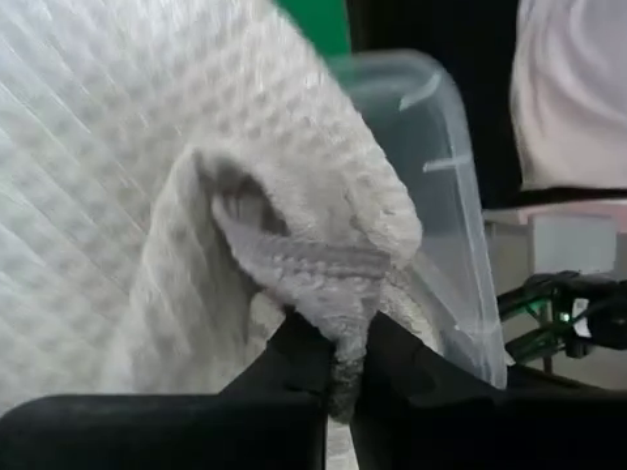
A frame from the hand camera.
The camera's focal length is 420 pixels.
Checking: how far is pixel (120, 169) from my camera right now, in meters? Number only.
0.132

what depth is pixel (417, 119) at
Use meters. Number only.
0.200

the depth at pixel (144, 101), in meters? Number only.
0.133

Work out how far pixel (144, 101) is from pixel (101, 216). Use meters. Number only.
0.039

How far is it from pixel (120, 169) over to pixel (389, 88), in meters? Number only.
0.115

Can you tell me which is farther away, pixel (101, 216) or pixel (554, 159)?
pixel (554, 159)

